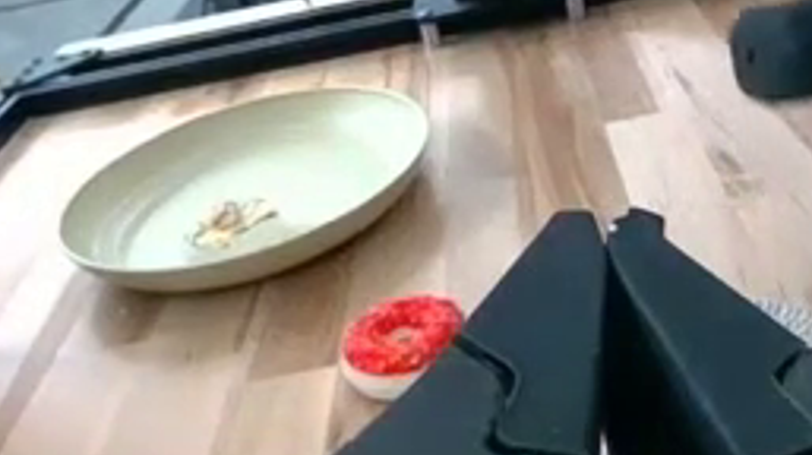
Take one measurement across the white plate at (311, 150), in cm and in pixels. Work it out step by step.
Physical span ≈ 19.6 cm
Edge pixels: (67, 251), (426, 132)
Span in pixels = √((426 − 67)² + (251 − 132)²) = 378 px
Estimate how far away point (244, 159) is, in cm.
62.7
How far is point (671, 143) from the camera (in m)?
0.546
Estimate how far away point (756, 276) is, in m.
0.417
